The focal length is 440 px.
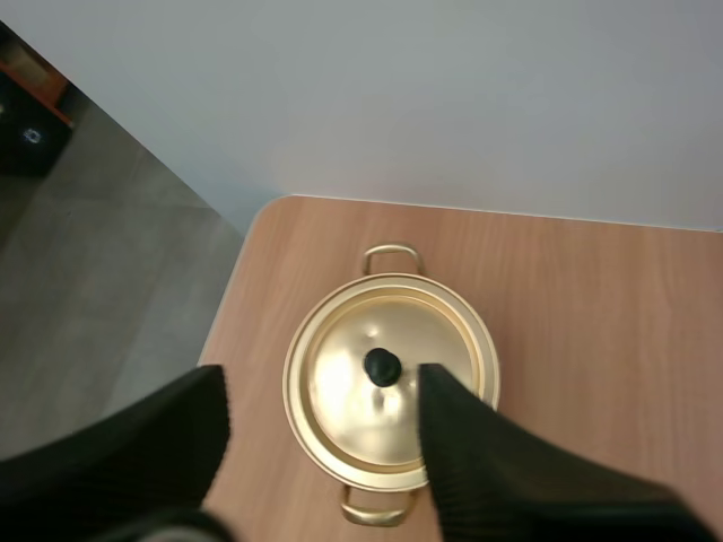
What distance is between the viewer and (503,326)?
1.356 feet

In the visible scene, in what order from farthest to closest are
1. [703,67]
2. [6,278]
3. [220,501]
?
[6,278]
[220,501]
[703,67]

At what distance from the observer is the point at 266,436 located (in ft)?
1.386

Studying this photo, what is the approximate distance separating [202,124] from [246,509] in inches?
14.78

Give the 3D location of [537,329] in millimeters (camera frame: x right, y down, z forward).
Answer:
(155, 55, 405)

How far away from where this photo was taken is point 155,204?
1.657 meters

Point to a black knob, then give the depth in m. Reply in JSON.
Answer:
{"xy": [383, 366], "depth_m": 0.323}

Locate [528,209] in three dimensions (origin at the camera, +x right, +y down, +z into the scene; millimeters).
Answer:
(162, -62, 448)

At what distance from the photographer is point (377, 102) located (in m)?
0.355

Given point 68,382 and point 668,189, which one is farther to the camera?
point 68,382

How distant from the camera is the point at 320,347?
1.229ft

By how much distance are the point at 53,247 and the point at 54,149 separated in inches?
21.09

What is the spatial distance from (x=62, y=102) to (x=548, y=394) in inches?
101.06

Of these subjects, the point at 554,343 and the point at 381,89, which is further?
the point at 554,343

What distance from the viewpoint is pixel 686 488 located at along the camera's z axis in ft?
1.080

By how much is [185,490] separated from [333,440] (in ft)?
0.857

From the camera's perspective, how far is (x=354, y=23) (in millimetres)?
288

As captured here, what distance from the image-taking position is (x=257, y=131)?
43.5cm
